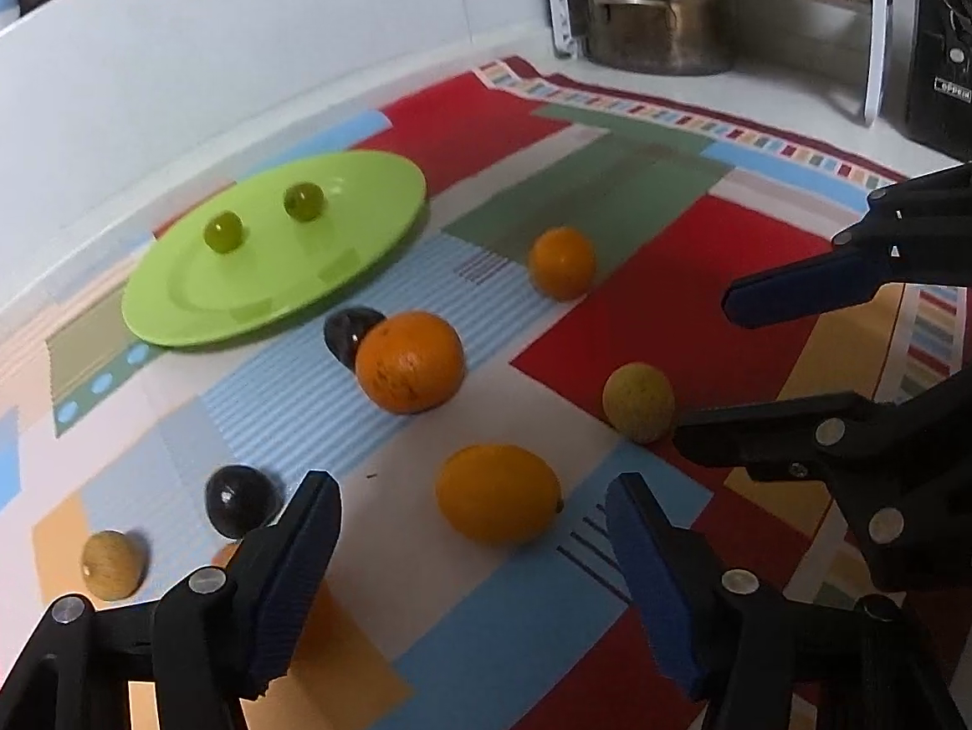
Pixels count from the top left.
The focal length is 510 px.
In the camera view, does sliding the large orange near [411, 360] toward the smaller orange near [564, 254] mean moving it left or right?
right

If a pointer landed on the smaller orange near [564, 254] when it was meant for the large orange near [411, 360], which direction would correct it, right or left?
left

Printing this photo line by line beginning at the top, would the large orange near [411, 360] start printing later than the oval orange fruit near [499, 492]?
no

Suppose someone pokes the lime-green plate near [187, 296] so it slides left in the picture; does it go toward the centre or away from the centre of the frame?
away from the centre

